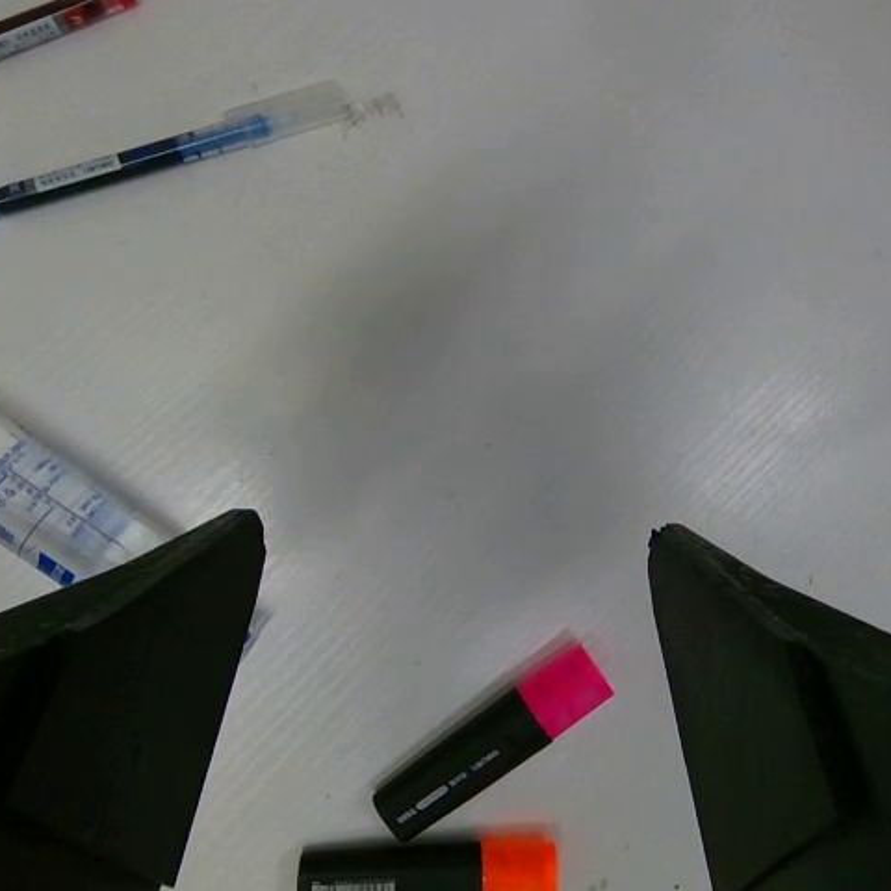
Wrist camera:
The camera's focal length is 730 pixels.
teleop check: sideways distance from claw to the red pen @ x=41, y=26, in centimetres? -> 15.0 cm left.
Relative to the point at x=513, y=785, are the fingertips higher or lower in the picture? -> Higher.
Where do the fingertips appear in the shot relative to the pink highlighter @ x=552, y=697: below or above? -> Above.
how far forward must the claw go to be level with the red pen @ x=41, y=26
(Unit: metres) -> 0.193 m.
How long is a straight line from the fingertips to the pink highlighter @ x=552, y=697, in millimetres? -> 169 mm.
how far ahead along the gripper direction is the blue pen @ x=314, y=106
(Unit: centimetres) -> 19.5 cm.
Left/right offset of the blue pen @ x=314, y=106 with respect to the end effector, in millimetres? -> 59 mm left.
